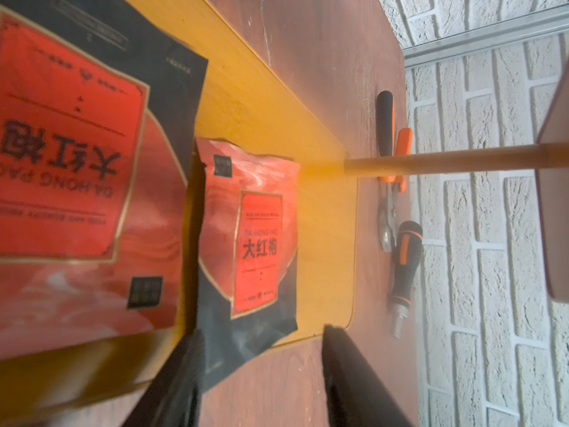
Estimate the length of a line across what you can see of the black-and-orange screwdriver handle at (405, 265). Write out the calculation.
Physical span ≈ 14.6 cm
Edge pixels: (394, 335), (413, 221)
Span in the image = √((413 - 394)² + (335 - 221)²) = 116 px
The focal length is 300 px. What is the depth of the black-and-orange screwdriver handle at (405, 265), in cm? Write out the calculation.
Depth = focal length × physical span / span in the image = 300 × 14.6 / 116 = 37.8 cm
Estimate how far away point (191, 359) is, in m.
0.075
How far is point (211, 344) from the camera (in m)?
0.112
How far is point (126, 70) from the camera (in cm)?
9.1
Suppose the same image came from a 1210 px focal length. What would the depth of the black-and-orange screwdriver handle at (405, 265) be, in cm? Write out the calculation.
Depth = focal length × physical span / span in the image = 1210 × 14.6 / 116 = 152.3 cm
